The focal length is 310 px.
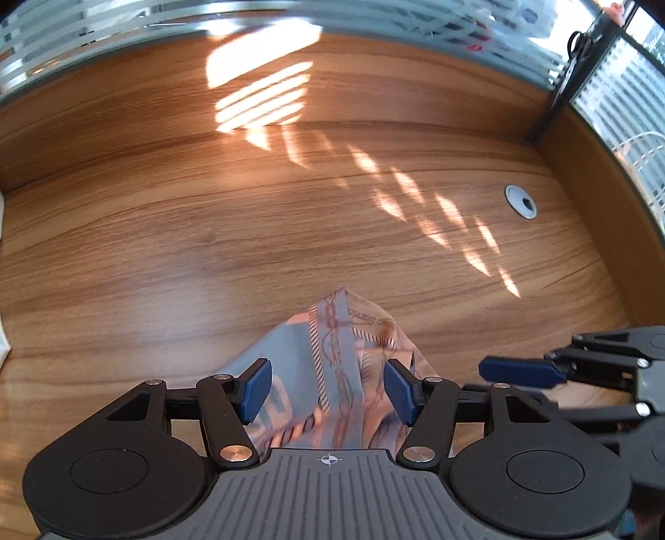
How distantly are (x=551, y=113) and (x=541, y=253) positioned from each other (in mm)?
322

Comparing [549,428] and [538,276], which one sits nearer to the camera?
[549,428]

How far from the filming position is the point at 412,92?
0.359 m

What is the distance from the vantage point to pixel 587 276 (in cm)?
36.6

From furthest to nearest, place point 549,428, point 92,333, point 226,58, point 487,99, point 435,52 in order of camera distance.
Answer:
point 487,99 > point 435,52 > point 226,58 > point 92,333 > point 549,428

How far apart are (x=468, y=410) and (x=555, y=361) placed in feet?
0.375

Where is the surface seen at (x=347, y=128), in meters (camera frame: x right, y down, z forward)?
(0.024, -0.213, 0.380)

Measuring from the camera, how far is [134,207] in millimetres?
273

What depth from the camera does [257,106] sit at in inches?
12.81

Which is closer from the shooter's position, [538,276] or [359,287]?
[359,287]

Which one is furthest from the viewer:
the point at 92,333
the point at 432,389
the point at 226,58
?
the point at 226,58

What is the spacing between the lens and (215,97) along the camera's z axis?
0.962 ft

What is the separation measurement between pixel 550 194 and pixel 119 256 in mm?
632

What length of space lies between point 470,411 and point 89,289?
30.9cm

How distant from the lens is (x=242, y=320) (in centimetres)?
24.9

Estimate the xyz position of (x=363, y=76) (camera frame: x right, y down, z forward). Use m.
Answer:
(0.043, -0.264, 0.322)

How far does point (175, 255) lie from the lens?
0.857 feet

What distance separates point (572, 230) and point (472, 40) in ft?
1.132

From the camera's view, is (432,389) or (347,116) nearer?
(432,389)

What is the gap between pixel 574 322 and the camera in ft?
1.051

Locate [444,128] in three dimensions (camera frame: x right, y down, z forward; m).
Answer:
(0.186, -0.256, 0.431)

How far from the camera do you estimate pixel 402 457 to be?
0.061m

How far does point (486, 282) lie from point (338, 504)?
0.322m
